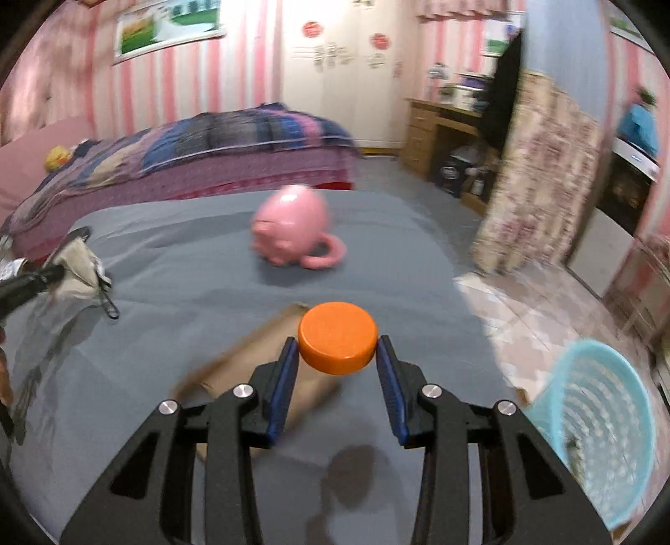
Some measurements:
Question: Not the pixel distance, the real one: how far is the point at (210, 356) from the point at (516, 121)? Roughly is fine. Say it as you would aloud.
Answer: One hundred fourteen centimetres

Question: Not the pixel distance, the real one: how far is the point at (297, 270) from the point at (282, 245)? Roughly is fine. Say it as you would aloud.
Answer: Three centimetres

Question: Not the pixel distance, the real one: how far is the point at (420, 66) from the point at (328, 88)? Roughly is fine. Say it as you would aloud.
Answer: One hundred twenty-two centimetres

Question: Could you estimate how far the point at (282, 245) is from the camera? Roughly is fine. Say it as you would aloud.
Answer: Twenty-six centimetres

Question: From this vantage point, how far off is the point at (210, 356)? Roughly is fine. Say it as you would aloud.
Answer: Nineteen centimetres

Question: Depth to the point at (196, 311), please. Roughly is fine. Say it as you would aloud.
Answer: Twenty-two centimetres

